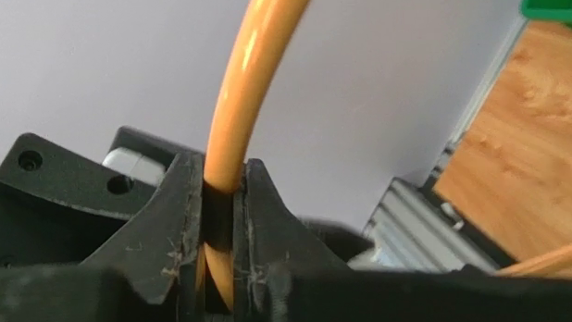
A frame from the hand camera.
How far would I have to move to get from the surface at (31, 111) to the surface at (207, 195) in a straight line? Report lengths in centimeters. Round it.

67cm

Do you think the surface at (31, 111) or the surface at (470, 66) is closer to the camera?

the surface at (31, 111)

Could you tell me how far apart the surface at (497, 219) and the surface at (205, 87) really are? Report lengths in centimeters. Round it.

39cm

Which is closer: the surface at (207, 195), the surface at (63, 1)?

the surface at (207, 195)

